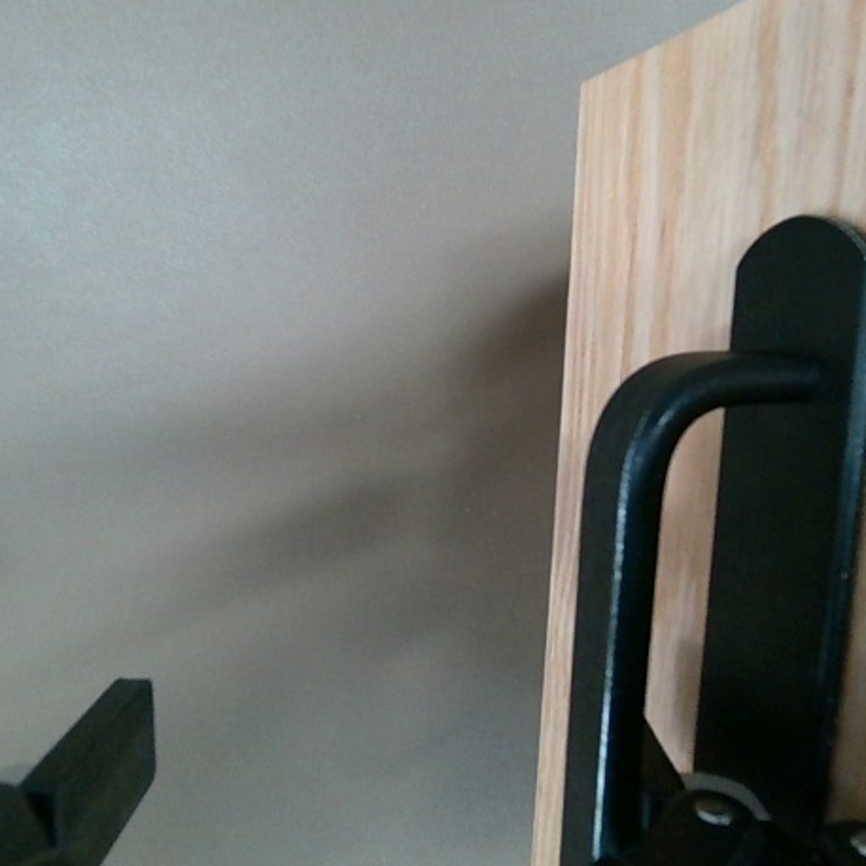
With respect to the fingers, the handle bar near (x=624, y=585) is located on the right.
